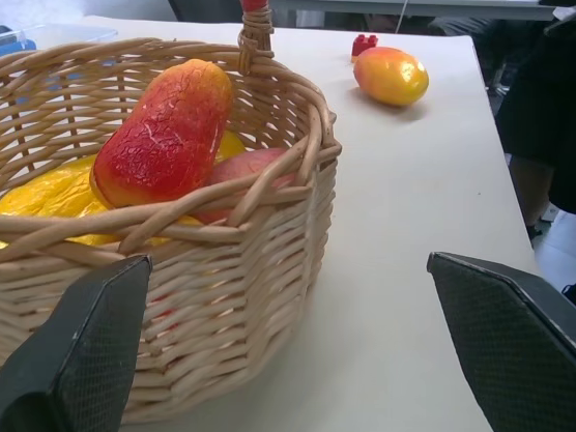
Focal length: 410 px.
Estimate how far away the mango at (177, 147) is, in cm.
18.6
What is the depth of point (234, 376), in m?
0.17
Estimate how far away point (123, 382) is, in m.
0.08
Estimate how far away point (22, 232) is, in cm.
10.9
